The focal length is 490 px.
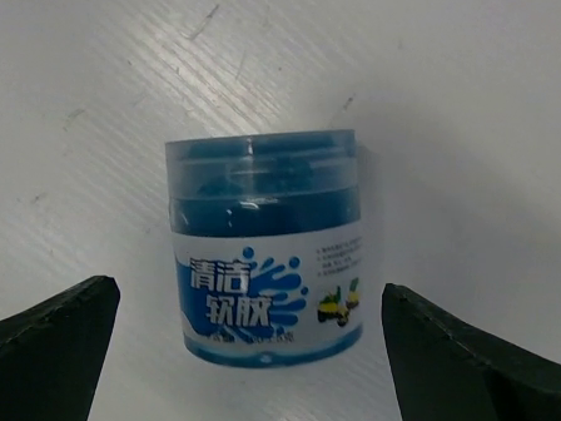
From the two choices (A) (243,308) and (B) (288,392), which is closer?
(A) (243,308)

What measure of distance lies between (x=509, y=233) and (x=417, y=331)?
0.11 meters

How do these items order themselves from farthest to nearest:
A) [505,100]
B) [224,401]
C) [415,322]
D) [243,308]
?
[224,401]
[505,100]
[243,308]
[415,322]

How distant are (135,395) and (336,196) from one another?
0.14 m

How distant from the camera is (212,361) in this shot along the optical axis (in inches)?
5.96

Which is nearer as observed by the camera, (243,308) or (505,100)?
(243,308)

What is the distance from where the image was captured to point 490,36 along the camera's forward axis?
191mm

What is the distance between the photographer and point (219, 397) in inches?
8.44

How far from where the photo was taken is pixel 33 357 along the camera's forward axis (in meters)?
0.10

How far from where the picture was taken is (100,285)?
0.14 metres

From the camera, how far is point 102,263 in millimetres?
209

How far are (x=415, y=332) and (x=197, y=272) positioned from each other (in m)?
0.07

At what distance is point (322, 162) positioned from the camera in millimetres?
144

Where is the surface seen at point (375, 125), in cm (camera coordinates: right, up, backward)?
(3.7, 3.3, -19.7)

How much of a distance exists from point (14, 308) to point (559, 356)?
23.7 centimetres

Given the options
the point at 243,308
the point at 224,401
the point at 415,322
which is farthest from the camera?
the point at 224,401

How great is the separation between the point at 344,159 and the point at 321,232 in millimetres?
24

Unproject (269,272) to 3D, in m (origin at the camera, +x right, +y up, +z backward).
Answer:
(-0.003, -0.018, -0.141)

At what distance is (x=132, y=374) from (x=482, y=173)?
17.2cm

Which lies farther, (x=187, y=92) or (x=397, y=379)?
(x=187, y=92)

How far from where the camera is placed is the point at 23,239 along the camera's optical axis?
0.687ft

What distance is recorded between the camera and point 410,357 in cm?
11.9

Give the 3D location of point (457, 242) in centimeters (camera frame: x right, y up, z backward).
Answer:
(7.2, -1.3, -20.1)
